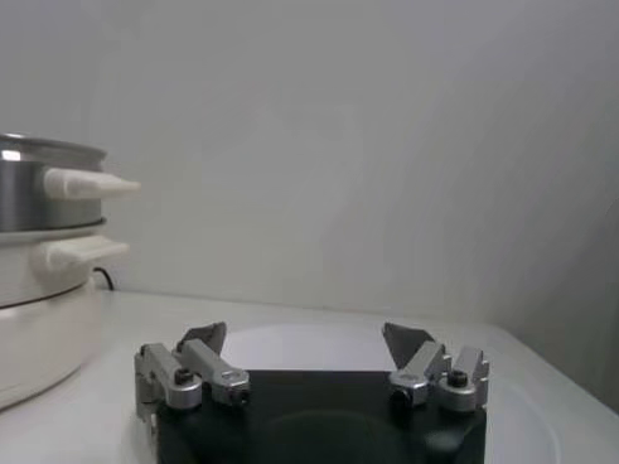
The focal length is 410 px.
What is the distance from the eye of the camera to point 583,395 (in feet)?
1.509

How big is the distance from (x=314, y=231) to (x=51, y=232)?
0.433 m

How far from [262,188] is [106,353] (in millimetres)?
352

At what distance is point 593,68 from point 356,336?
566 mm

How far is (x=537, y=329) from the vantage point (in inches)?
28.44

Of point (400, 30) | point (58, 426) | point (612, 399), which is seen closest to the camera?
point (58, 426)

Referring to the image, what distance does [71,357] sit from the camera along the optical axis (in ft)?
1.233

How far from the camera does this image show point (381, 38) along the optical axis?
66.1cm

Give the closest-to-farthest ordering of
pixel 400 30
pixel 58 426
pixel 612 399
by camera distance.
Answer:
pixel 58 426 < pixel 400 30 < pixel 612 399

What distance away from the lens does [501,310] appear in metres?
0.718

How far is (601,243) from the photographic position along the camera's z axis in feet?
2.309

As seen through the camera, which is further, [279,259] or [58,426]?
[279,259]

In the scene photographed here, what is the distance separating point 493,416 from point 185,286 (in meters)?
0.517

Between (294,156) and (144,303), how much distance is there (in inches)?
13.38

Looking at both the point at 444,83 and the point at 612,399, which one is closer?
the point at 444,83

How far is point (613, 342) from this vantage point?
72.6 cm

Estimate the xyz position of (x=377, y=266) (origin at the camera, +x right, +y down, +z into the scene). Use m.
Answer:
(0.114, 0.059, 0.708)

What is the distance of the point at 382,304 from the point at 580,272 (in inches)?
13.08

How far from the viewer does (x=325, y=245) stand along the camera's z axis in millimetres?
703

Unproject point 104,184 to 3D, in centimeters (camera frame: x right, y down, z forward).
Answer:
(-17.7, -4.1, 34.5)

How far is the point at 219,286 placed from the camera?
2.333 feet

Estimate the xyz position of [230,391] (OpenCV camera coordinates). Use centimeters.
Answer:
(-2.8, 5.5, 14.1)
